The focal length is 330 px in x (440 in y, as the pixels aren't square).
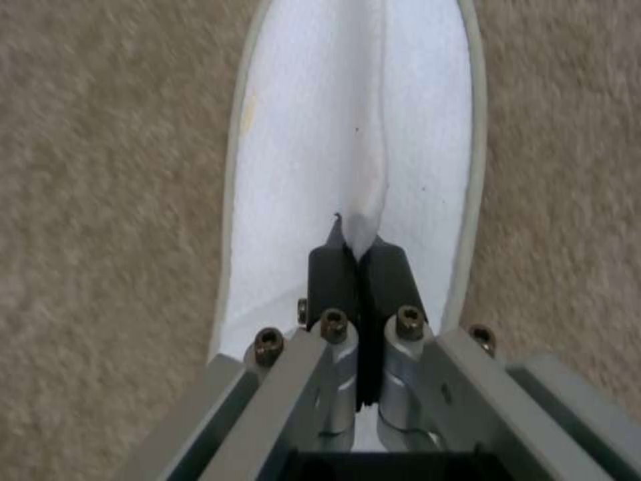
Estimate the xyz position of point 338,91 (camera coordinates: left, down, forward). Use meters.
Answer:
(-0.008, -0.052, 0.149)

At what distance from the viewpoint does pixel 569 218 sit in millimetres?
143

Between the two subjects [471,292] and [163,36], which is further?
[163,36]

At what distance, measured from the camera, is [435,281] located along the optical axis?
14.3 cm

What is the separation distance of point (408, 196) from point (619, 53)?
0.12 metres

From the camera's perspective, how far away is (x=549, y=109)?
5.96 inches

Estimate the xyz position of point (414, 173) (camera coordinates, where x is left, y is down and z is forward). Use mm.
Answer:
(-43, -23, 146)

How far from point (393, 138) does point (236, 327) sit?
0.315 feet

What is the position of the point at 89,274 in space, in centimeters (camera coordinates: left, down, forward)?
(11.2, 1.2, 15.4)

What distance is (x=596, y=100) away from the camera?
151 mm

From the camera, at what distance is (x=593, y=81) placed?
6.01 inches

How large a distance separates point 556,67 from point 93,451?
253 millimetres

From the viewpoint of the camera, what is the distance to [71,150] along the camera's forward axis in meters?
0.16

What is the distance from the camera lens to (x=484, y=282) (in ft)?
0.46

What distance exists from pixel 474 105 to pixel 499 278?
6.2 centimetres

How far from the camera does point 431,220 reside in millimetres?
144

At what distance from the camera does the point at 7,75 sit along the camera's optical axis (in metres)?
0.17

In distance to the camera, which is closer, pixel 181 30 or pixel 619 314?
pixel 619 314

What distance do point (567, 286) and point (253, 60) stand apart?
16.6cm

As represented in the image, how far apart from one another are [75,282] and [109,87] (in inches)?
3.03
